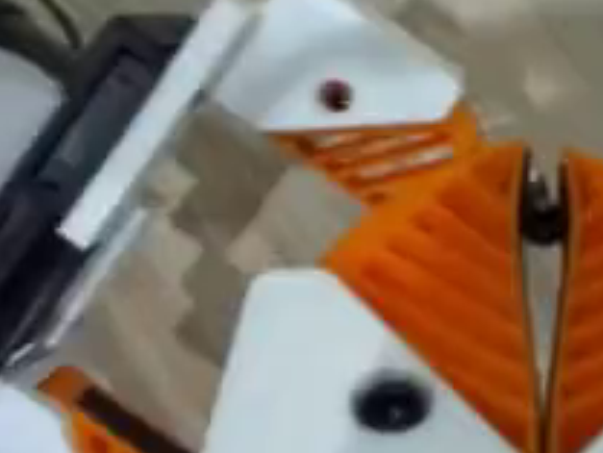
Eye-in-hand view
Prompt: How far does the camera sit from pixel (439, 38)? Roughly is fine. Write numbers in words.
Response: forty-three centimetres

Prompt: If I'm looking through this camera, how far away is pixel (4, 243)? Roughly is fine. Write numbers in words.
Response: twenty-eight centimetres

Prompt: depth of pixel (289, 64)
Roughly is fine. Write numbers in words.
Response: twenty-seven centimetres

